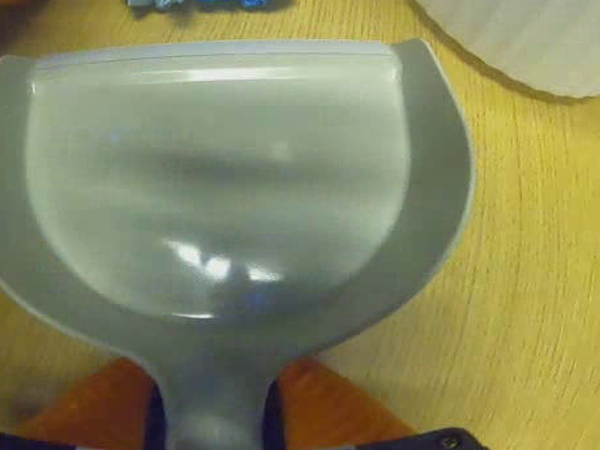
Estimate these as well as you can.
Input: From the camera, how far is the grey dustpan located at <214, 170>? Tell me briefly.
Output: The camera is separated from the grey dustpan located at <214, 170> by 0.16 meters.
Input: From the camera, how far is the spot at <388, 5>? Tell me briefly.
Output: The camera is separated from the spot at <388, 5> by 0.21 meters.
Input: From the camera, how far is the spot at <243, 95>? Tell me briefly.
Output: The camera is separated from the spot at <243, 95> by 0.17 meters.
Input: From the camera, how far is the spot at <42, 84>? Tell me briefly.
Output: The camera is separated from the spot at <42, 84> by 0.16 meters.
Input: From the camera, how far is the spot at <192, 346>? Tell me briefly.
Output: The camera is separated from the spot at <192, 346> by 0.14 meters.
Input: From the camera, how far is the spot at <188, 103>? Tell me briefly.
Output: The camera is separated from the spot at <188, 103> by 0.17 meters.
